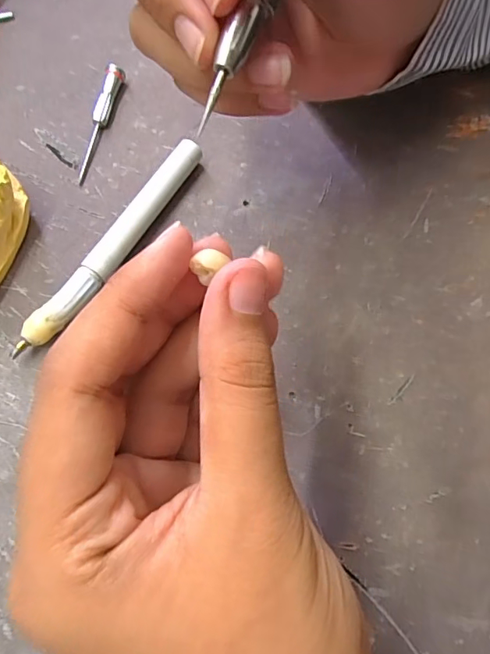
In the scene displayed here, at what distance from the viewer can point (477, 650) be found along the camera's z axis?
0.17 meters

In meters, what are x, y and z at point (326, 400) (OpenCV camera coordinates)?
(0.031, 0.028, 0.190)

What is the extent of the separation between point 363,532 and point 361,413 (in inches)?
1.64

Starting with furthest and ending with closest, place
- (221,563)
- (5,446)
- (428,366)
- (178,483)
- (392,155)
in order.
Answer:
(392,155), (428,366), (5,446), (178,483), (221,563)

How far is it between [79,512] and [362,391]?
12.6 centimetres

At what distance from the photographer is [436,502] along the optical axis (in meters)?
0.18

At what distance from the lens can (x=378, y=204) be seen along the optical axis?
0.715 feet

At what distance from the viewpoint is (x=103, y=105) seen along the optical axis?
21.2 centimetres

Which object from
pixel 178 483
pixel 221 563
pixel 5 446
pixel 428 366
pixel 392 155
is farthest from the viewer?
pixel 392 155

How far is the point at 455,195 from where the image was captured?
0.728 ft

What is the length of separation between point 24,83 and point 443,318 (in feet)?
0.71

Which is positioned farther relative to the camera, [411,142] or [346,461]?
[411,142]

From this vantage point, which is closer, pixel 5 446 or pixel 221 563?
pixel 221 563

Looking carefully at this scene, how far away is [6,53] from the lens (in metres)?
0.22

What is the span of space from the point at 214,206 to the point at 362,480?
12.5cm

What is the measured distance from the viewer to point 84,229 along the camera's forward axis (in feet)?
0.66

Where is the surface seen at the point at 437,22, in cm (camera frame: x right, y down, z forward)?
(6.3, -10.1, 16.0)

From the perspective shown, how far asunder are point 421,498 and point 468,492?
0.058ft

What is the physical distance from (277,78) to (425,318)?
0.12 m

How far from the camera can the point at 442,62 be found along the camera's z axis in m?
0.18

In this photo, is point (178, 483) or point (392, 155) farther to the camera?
point (392, 155)

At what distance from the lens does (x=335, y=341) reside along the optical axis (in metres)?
0.20

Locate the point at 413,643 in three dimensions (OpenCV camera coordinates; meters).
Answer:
(0.055, 0.104, 0.169)
